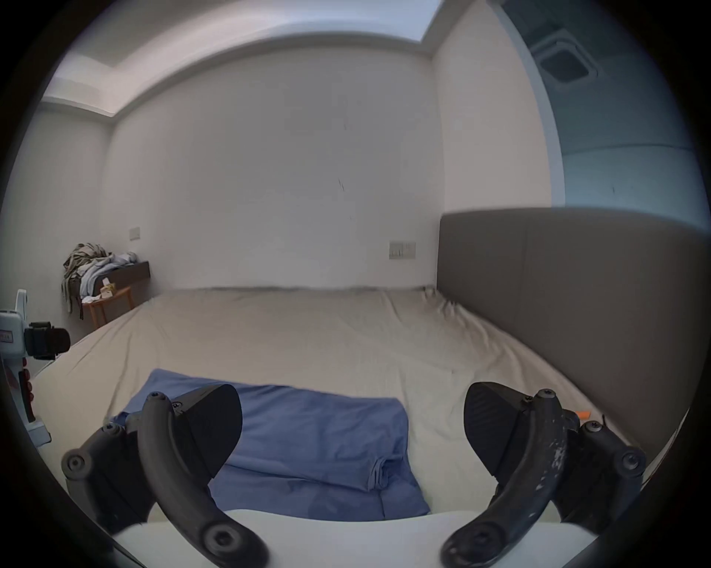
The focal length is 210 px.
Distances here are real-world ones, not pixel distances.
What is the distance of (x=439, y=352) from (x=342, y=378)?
331 mm

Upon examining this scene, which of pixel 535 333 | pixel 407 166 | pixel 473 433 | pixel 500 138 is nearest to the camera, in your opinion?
pixel 473 433

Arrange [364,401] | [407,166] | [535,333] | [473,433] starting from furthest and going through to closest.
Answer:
[407,166] → [535,333] → [364,401] → [473,433]

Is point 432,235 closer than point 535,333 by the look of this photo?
No

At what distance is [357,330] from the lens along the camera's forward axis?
2.637ft

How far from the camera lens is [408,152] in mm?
1164

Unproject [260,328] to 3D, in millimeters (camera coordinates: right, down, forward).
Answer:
(-383, 176, 779)

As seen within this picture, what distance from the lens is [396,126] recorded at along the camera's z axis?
43.75 inches

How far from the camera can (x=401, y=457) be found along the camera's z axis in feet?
0.948

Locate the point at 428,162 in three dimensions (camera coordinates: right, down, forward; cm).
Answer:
(48.3, -80.8, 118.8)

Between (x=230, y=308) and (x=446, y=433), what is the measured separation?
1.058 meters

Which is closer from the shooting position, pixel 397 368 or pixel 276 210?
pixel 397 368

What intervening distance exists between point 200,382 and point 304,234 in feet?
3.327

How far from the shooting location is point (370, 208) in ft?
4.098

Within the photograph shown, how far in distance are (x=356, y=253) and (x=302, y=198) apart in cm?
48.5

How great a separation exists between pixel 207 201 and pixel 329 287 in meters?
1.051

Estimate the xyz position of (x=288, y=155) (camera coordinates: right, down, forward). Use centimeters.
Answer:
(-42.1, -81.5, 111.6)

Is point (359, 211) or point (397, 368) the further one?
point (359, 211)

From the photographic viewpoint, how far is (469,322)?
0.851 meters

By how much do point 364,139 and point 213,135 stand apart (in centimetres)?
106.4

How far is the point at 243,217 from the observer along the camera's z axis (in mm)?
1190

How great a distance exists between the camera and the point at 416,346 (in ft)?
2.243

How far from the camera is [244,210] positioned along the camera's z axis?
1.180 meters
